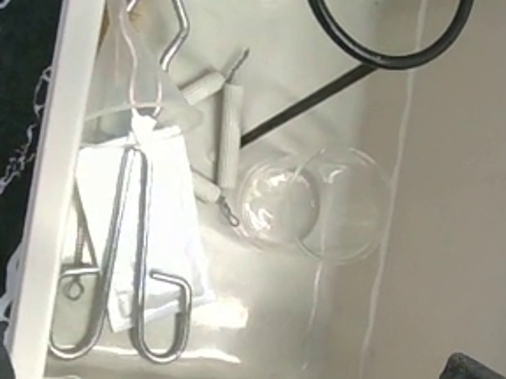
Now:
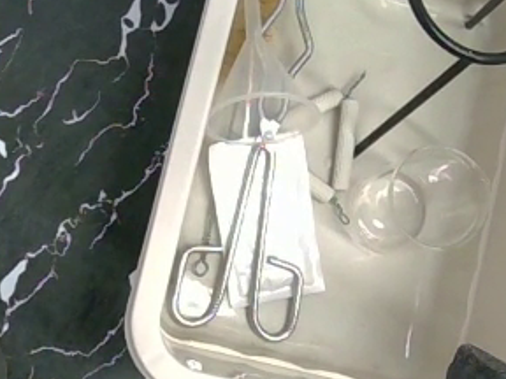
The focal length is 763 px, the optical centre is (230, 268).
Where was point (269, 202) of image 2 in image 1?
[149, 210]
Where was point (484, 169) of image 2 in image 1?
[383, 165]
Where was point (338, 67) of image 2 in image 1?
[217, 44]
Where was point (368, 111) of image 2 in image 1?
[253, 94]
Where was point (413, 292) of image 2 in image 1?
[310, 291]
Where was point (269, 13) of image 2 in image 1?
out of view
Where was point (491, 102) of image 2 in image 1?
[386, 79]
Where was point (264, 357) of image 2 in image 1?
out of view
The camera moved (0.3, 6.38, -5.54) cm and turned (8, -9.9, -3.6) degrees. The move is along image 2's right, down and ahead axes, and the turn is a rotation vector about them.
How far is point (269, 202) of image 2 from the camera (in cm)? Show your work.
In image 1: (149, 210)
Lens distortion: small
Without the rotation = (149, 210) rotated by (-8, 9.9, 3.6) degrees = (282, 316)
Parallax in y = 316 − 202 = 114 px
Pixels from centre = 316 − 268 = 48 px
Depth = (focal length × move down − pixels from centre × move ahead) / parallax = (763 × 6.38 − 48 × (-5.54)) / 114 = (4867.94 − (-265.92)) / 114 = 5133.86 / 114 = 45.0 cm
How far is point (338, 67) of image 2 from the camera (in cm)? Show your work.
In image 1: (217, 44)
Lens distortion: small
Without the rotation = (217, 44) rotated by (-8, 9.9, 3.6) degrees = (359, 158)
Parallax in y = 158 − 67 = 91 px
Pixels from centre = 158 − 268 = -110 px
Depth = (focal length × move down − pixels from centre × move ahead) / parallax = (763 × 6.38 − (-110) × (-5.54)) / 91 = (4867.94 − 609.4) / 91 = 4258.54 / 91 = 46.8 cm
